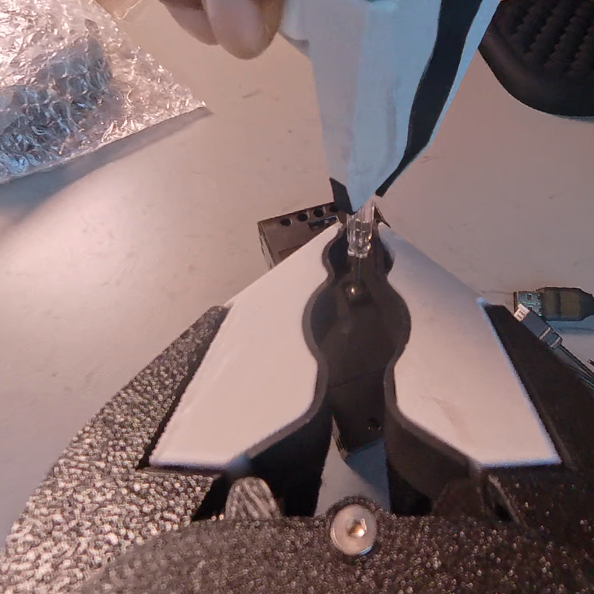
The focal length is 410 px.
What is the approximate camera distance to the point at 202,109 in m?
0.25

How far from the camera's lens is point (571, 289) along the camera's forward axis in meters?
0.18

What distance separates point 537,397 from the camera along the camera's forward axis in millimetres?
69

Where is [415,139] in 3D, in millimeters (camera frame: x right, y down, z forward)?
(33, -43, 103)

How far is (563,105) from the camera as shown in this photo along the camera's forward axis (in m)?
0.25

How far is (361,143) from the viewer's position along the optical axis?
3.44 inches

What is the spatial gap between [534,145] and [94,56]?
0.863 feet

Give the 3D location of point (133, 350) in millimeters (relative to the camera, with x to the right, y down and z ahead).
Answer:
(-65, 21, 186)

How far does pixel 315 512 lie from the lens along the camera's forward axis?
0.512ft

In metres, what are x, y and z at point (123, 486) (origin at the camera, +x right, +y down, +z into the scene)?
(-0.024, 0.028, 0.068)

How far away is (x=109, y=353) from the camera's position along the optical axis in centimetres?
18.6

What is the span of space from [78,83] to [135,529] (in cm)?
23.4

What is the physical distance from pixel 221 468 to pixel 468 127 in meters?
0.26

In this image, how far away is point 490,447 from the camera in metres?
0.06

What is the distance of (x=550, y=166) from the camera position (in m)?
0.23

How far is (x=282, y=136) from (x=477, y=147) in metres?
0.12

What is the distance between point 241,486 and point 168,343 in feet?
0.43
